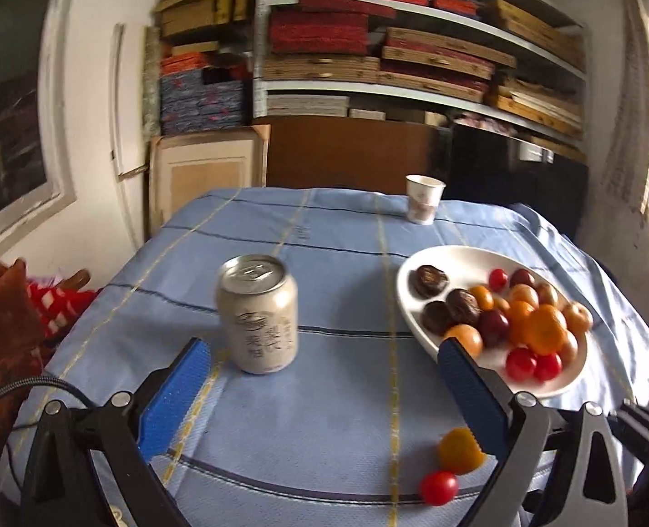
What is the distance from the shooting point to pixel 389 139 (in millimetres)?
1198

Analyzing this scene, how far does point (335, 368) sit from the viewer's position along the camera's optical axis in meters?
0.239

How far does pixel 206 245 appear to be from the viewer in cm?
40.4

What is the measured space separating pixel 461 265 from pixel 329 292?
19.2 centimetres

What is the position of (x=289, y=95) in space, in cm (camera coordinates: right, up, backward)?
(-16.8, 81.1, -117.5)

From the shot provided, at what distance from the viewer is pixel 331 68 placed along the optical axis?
1054 mm

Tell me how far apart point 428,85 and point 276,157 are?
825 millimetres

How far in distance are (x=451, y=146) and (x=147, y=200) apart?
1607 millimetres

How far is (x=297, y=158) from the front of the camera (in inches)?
49.89

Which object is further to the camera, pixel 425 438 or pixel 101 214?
pixel 101 214

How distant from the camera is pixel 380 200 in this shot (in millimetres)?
607

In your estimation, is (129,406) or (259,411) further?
(259,411)

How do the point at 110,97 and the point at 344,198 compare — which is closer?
the point at 344,198

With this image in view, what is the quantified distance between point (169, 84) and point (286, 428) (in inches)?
66.65

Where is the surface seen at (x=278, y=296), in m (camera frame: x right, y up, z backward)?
(-0.032, -0.023, -0.195)

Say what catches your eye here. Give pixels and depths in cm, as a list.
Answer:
- blue checked cloth (318, 400): 21.0 cm

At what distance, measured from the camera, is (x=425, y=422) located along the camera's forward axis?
0.624 ft

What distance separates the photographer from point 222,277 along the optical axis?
0.653ft
